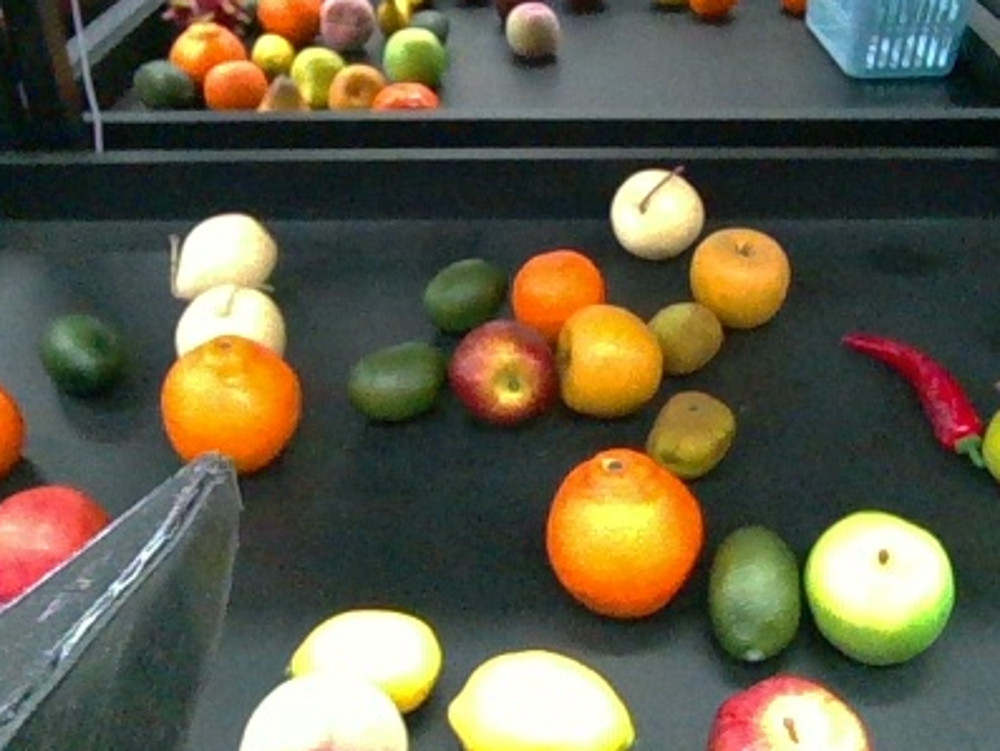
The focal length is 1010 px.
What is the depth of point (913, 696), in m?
0.568
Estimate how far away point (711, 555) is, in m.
0.661
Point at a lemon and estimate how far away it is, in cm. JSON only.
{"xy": [540, 719], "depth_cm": 50.5}
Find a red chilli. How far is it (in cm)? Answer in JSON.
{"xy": [945, 394], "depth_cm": 76.7}
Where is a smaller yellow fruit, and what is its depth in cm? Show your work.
Location: (369, 656)
Edges: (309, 632), (439, 673)
Apparent size = sqrt((439 - 309)^2 + (673 - 632)^2) = 136 px
True size ≈ 7.6 cm
Depth = focal length * true size / apparent size = 1010 * 7.6 / 136 = 56.4 cm
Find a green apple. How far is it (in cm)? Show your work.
Location: (877, 585)
Edges: (836, 650), (919, 526)
Apparent size = sqrt((919 - 836)^2 + (650 - 526)^2) = 149 px
True size ≈ 8.6 cm
Depth = focal length * true size / apparent size = 1010 * 8.6 / 149 = 58.3 cm
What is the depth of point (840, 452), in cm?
74.7
